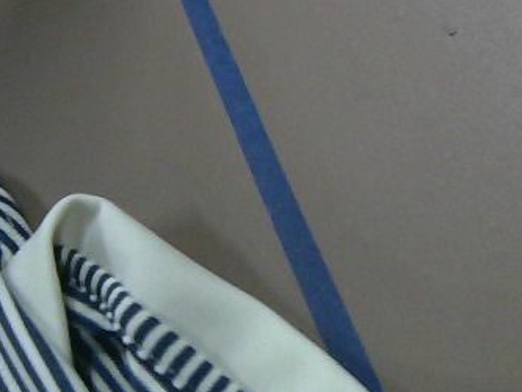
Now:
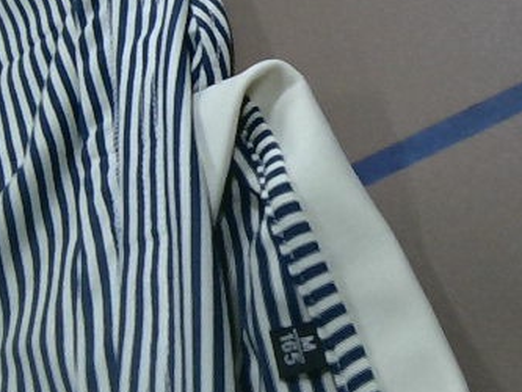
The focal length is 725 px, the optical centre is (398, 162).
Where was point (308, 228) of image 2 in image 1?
moved
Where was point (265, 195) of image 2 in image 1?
moved
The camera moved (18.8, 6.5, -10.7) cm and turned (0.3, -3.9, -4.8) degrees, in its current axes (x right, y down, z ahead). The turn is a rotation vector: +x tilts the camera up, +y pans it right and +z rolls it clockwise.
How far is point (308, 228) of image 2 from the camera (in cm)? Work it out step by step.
In image 1: it moved, so can't triangulate
Depth by eye ≈ 20.6 cm
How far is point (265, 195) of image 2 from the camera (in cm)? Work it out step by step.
In image 1: it moved, so can't triangulate
Depth by eye ≈ 21.6 cm
